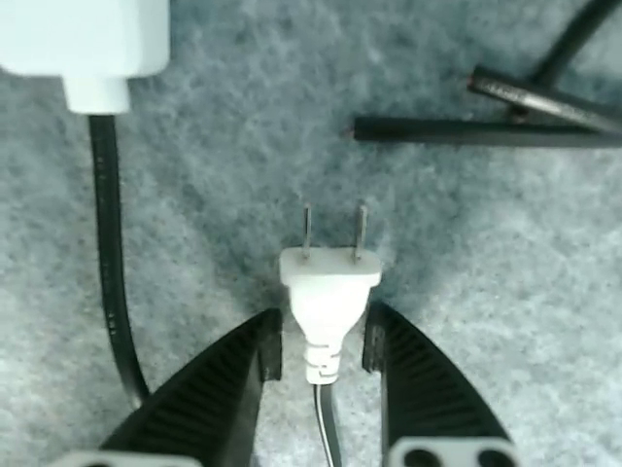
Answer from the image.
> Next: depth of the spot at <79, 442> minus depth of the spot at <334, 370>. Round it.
In this image, the spot at <79, 442> is behind the spot at <334, 370> by roughly 2 cm.
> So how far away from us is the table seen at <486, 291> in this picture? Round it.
The table seen at <486, 291> appears at a camera distance of 12 cm.
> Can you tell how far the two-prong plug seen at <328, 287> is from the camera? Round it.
The two-prong plug seen at <328, 287> sits 12 cm from the camera.
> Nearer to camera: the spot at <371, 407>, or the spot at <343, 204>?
Of the spot at <343, 204> and the spot at <371, 407>, the one nearer the lens is the spot at <343, 204>.
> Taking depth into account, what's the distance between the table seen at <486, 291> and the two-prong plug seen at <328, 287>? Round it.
Taking depth into account, the table seen at <486, 291> and the two-prong plug seen at <328, 287> are 4 cm apart.
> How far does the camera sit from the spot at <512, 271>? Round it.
Relative to the camera, the spot at <512, 271> sits at a depth of 12 cm.
